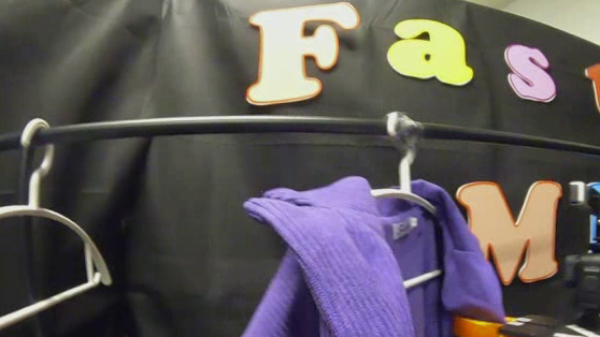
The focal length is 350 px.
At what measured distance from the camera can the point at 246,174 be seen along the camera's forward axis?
0.73 metres

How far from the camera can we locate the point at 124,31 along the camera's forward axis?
64.3 cm

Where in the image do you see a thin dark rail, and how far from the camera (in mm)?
(216, 129), 300 mm

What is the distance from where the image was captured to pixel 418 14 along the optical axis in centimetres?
86.8

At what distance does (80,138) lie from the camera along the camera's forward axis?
0.27m

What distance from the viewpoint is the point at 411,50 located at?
815mm

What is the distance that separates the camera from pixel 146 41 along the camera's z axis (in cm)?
73.8

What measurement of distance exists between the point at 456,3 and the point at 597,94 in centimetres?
59.9

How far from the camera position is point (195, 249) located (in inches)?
26.29

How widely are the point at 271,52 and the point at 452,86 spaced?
45.9 centimetres

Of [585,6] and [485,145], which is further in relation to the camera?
[585,6]

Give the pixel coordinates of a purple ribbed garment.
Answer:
(344,306)

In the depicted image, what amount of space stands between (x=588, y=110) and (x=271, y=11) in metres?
1.02

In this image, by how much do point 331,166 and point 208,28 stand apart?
0.55 meters

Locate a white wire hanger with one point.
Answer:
[409, 193]

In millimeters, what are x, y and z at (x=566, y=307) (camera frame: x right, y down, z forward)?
(721, 418, 657)

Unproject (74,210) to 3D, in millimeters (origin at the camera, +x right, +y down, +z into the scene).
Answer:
(-388, 62, 490)

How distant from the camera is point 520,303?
658 mm

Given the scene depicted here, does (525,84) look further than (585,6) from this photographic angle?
No
